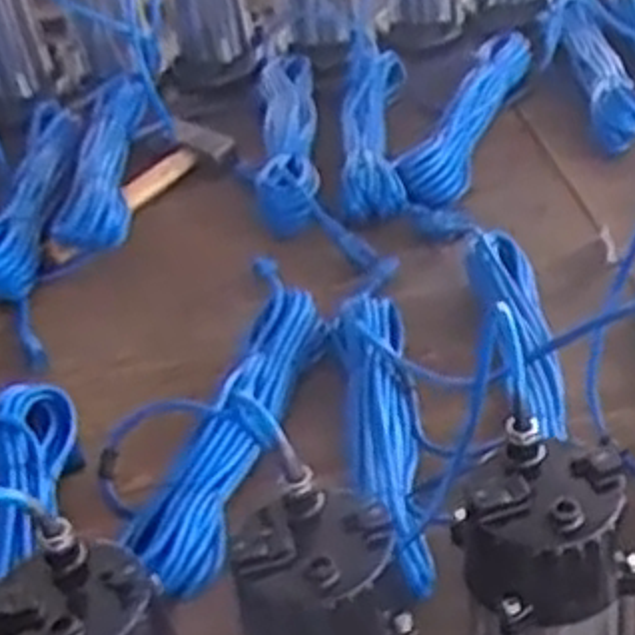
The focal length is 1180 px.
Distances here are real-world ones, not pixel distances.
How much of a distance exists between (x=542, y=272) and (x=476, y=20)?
50.9 cm

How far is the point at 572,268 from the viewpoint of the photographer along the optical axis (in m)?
1.165

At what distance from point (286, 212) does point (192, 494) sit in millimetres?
447

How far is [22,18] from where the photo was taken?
1.392m

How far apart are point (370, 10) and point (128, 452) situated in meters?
0.759

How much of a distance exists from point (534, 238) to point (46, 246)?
49.9 cm

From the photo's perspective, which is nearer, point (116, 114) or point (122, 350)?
point (122, 350)

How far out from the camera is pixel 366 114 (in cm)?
136.1

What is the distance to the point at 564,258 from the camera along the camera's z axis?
1174mm

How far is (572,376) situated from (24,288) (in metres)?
0.567

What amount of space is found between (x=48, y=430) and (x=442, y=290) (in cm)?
39.6

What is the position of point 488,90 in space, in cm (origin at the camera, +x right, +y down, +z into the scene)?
(20.3, -26.7, 141.2)

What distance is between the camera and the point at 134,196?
131.1 cm

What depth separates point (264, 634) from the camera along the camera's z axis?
0.598 metres

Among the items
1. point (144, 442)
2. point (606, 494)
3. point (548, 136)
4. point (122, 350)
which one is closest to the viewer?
point (606, 494)

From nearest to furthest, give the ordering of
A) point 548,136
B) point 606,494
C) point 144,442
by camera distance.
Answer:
point 606,494 → point 144,442 → point 548,136

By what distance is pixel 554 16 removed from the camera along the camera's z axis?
1485 millimetres

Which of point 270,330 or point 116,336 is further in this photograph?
point 116,336

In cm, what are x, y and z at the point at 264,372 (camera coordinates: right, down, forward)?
(-4.6, 4.9, 104.4)

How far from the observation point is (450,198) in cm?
125.6

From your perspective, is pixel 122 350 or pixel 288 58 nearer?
pixel 122 350

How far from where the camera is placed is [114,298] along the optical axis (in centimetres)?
121.0

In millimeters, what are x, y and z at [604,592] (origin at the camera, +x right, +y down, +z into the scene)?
(151, 144, 602)
